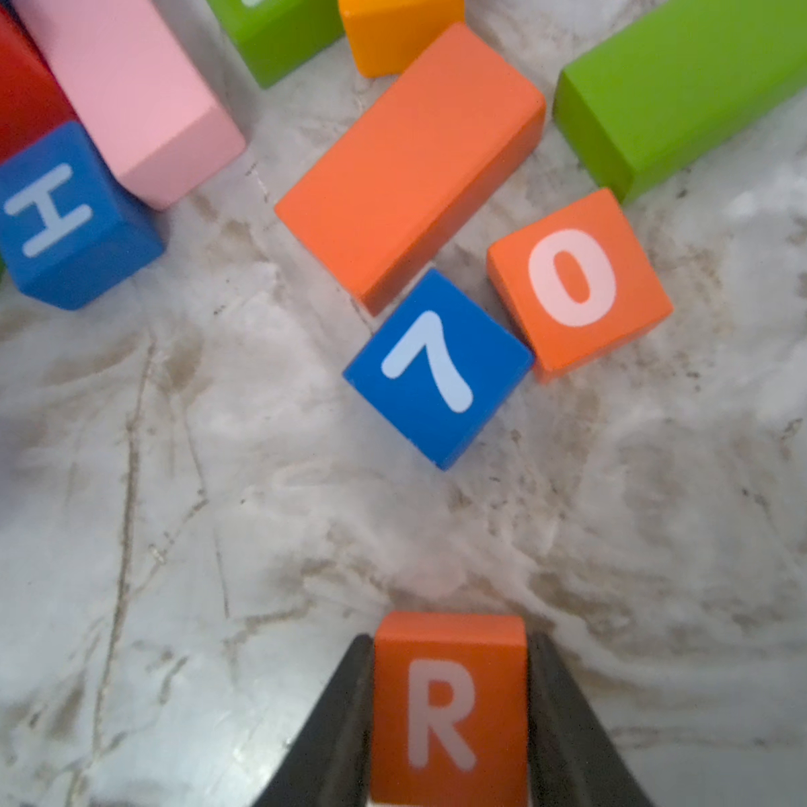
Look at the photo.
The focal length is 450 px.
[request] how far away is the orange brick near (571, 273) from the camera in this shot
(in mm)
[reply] Approx. 94 millimetres.
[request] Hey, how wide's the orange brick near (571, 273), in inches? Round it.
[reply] Approx. 1 inch.
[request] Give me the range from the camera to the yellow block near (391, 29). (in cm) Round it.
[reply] Approx. 11 centimetres.
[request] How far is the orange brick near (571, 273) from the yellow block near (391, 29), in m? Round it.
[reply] Approx. 0.07 metres.
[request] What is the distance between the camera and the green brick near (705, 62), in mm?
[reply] Approx. 98 millimetres.
